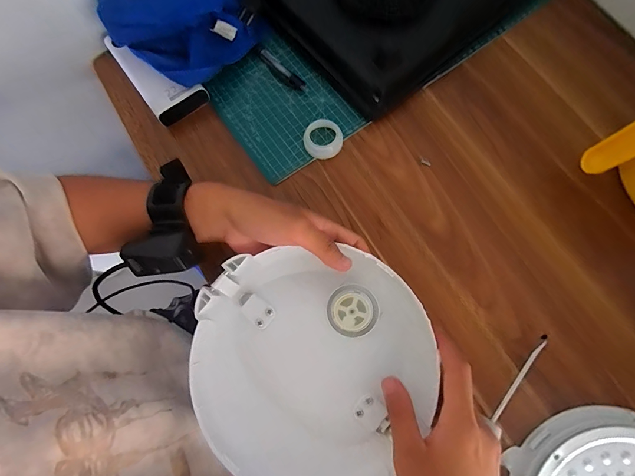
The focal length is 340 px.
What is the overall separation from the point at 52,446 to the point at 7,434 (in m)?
0.02

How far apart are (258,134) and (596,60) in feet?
1.45

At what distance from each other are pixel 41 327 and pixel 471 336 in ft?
1.21

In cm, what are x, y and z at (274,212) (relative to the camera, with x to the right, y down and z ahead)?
(-3.5, -2.1, 28.1)

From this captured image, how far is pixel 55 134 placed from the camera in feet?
1.73

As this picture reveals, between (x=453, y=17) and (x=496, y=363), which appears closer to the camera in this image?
(x=496, y=363)

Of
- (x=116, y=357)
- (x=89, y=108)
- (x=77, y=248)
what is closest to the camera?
(x=116, y=357)

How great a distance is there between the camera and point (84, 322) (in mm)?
276

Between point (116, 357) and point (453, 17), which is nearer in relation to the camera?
point (116, 357)

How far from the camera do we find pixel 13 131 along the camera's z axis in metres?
0.48

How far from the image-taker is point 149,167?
0.42m

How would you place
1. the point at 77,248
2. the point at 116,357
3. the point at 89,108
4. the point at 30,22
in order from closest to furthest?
1. the point at 116,357
2. the point at 77,248
3. the point at 30,22
4. the point at 89,108

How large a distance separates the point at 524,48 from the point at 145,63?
1.554ft

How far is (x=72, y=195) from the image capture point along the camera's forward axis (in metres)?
0.31

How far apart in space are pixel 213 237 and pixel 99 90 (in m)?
0.37

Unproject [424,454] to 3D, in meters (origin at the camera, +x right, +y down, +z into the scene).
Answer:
(0.075, 0.150, 0.236)

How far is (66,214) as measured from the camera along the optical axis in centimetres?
30.1

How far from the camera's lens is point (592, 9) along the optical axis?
451mm

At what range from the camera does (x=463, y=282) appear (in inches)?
14.23

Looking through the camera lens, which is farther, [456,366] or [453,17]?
[453,17]

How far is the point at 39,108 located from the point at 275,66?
345 mm

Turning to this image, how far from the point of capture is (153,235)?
304mm

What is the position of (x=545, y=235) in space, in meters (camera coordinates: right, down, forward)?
(0.253, -0.002, 0.378)
